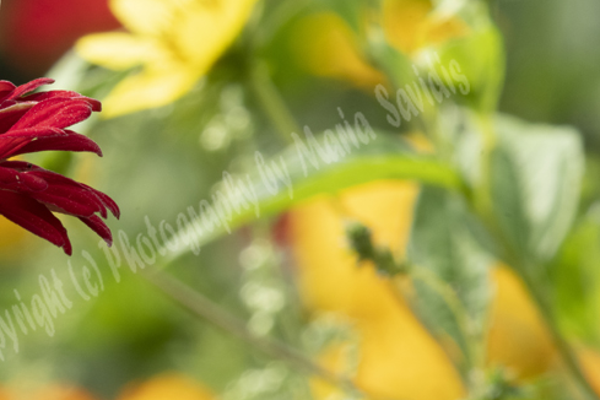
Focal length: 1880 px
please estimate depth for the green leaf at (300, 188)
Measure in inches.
14.9 inches
